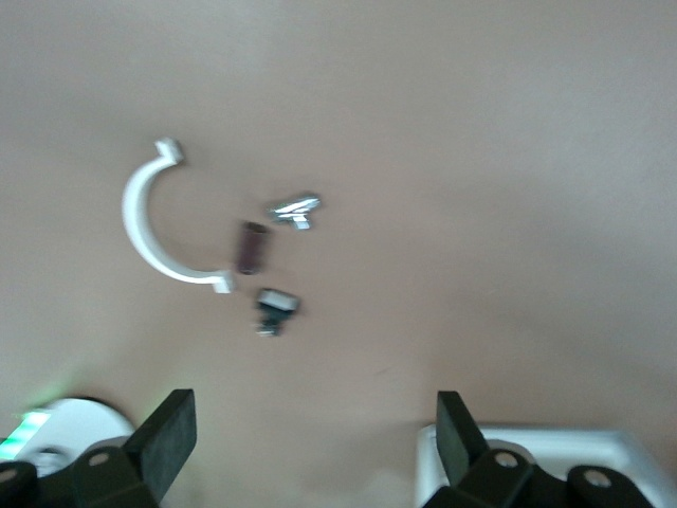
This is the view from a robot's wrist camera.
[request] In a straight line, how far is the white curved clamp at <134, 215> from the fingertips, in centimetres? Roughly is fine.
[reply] Distance from the claw tips to the white curved clamp at <134, 215> is estimated at 43 cm.
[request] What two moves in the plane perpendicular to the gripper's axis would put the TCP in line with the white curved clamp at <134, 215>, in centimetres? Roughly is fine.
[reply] The alignment correction needed for the white curved clamp at <134, 215> in the gripper's frame is 25 cm to the left and 9 cm up.
